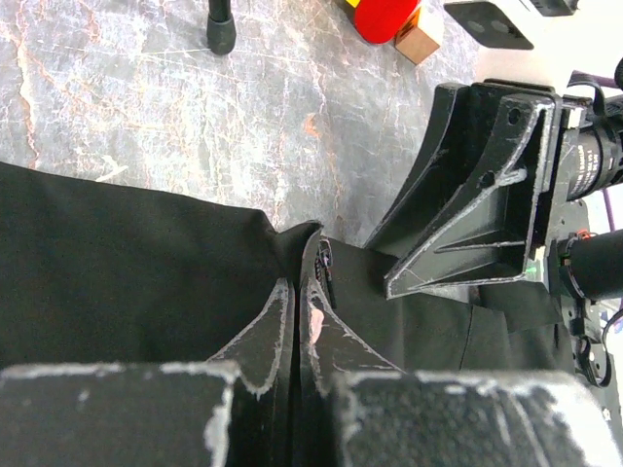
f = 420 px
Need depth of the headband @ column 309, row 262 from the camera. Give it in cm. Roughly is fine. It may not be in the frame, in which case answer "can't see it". can't see it
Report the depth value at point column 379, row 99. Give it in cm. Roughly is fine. 35 centimetres
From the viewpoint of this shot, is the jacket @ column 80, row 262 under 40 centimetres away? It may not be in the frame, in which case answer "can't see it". yep
